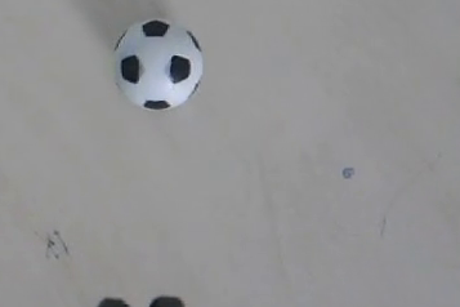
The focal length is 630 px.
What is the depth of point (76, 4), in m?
0.269
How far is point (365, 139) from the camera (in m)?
0.251
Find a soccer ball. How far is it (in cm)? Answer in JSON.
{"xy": [160, 62], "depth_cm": 23.0}
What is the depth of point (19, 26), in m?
0.273
